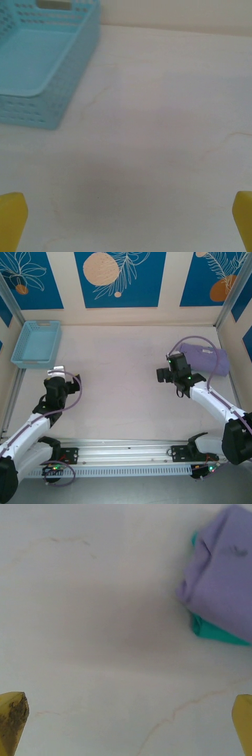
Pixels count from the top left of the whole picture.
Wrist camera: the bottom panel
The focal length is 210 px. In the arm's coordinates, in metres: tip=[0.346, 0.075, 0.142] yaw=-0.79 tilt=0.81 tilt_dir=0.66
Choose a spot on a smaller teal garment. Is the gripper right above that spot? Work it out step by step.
Smaller teal garment: at (212, 631)
Going straight down, the gripper lands at: (114, 702)
Offset right in the picture ≈ 0.101 m
Offset up in the picture ≈ 0.072 m
Picture right, in the arm's axes = (cos(yaw), sin(yaw)) = (cos(-0.79), sin(-0.79)) = (0.704, -0.710)
Picture up, in the arm's axes = (-sin(yaw), cos(yaw)) = (0.710, 0.704)
Move = offset right * picture right + offset up * picture up = 0.101 * (0.704, -0.710) + 0.072 * (0.710, 0.704) = (0.122, -0.021) m
New position = tip + move = (0.346, 0.075) + (0.122, -0.021) = (0.468, 0.054) m
Distance to move = sqrt(0.122^2 + (-0.021)^2) = 0.124 m
Lined up (within 0.02 m)? 0.124 >= 0.02, so no
